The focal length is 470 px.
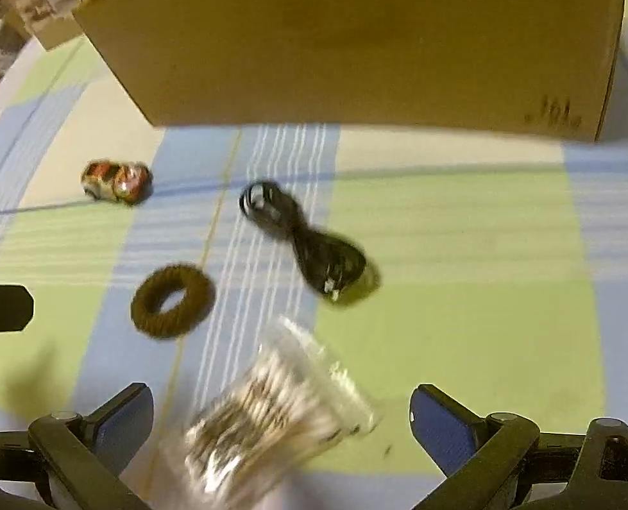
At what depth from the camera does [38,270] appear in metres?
0.323

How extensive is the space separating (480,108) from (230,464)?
9.25 inches

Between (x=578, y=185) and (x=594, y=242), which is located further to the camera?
(x=578, y=185)

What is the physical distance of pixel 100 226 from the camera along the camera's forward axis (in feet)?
1.083

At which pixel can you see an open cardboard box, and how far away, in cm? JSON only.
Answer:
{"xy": [365, 26], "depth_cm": 23.6}

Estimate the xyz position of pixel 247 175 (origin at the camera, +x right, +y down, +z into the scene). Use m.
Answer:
(-0.044, -0.053, 0.315)

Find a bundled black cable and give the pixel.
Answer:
(308, 242)

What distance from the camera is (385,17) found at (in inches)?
8.93

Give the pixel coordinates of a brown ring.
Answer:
(172, 301)

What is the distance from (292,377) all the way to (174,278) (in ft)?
0.337

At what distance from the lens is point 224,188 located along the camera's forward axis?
0.315 metres

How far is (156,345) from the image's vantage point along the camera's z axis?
0.262 m

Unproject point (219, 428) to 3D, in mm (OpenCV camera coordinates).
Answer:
(-41, 77, 200)

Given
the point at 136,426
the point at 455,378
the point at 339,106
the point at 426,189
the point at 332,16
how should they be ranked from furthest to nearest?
the point at 339,106
the point at 426,189
the point at 332,16
the point at 455,378
the point at 136,426

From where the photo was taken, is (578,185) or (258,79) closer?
(578,185)

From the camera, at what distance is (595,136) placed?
251 mm

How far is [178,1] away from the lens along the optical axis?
0.803ft

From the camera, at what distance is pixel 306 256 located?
0.821 ft

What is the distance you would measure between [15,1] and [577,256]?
2.112ft

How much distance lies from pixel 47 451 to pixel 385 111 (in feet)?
0.884
